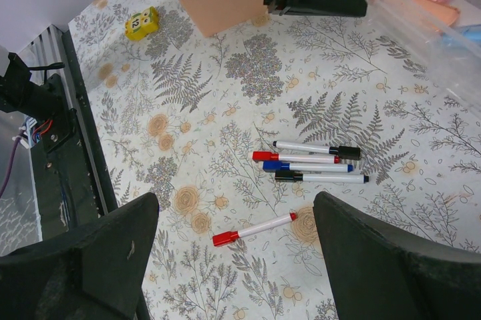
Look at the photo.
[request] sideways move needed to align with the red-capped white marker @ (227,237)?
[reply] left 1.1 cm
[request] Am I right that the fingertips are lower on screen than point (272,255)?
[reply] no
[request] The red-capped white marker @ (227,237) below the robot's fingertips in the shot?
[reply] yes
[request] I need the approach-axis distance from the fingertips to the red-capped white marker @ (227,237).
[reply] roughly 7.5 cm
